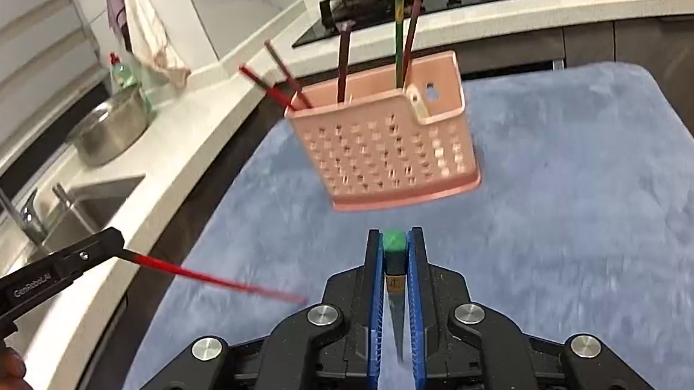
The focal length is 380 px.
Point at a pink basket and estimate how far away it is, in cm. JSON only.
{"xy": [375, 154], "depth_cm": 40.0}
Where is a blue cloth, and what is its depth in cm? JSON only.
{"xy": [600, 224], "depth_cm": 32.7}
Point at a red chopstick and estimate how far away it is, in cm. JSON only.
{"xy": [127, 255], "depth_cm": 19.4}
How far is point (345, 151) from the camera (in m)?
0.40
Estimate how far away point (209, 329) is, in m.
0.36
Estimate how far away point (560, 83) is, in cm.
54.0
